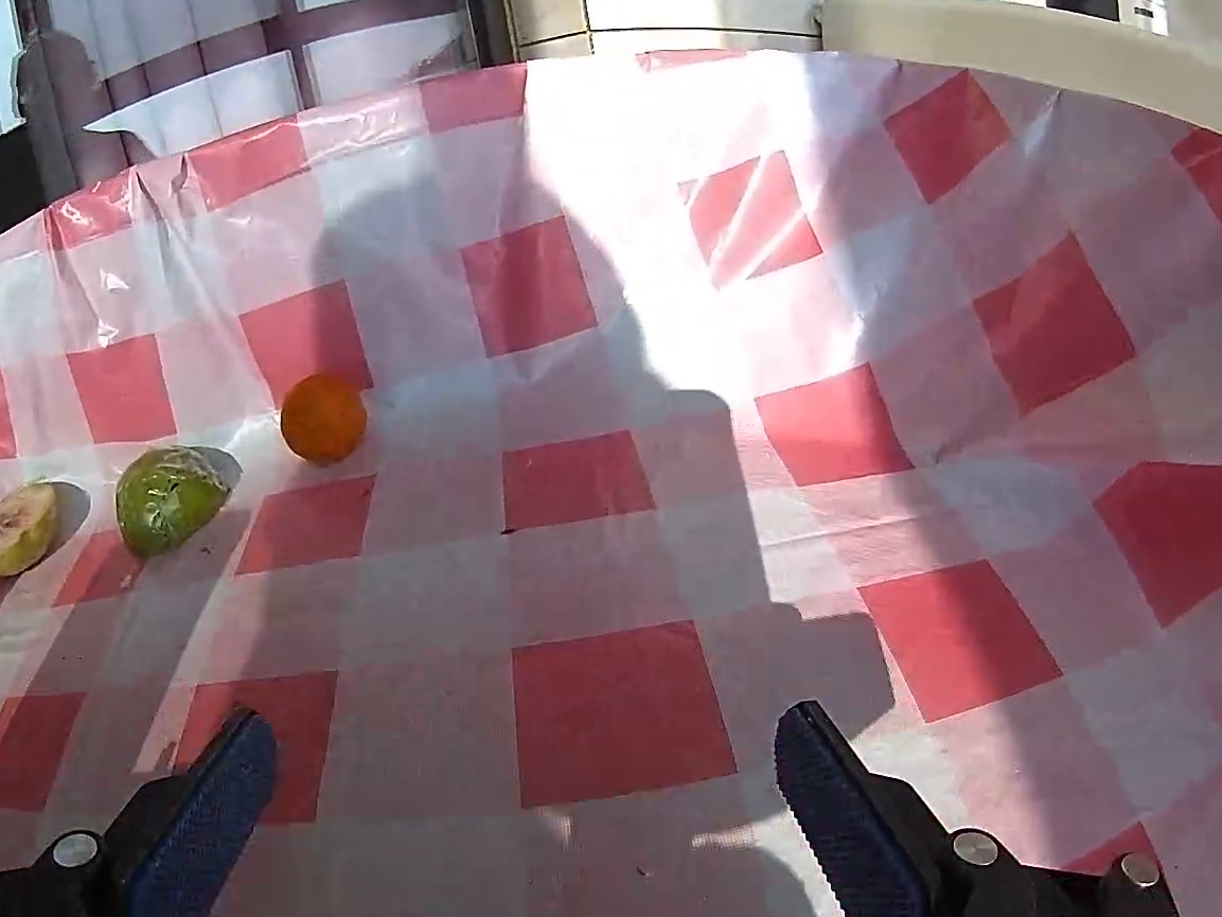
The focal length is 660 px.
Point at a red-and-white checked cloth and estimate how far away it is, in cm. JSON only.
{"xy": [959, 408], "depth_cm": 21.7}
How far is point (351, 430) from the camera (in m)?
0.291
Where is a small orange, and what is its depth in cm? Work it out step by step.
Location: (323, 418)
Edge pixels: (303, 458), (342, 379)
Span in pixels = sqrt((342 - 303)**2 + (458 - 379)**2) = 88 px
Real span ~ 4.1 cm
Distance = focal length * real span / span in pixels = 660 * 4.1 / 88 = 30.7 cm
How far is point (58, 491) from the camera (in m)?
0.296
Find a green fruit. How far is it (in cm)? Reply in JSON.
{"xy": [170, 490], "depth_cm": 26.8}
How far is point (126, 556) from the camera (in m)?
0.275
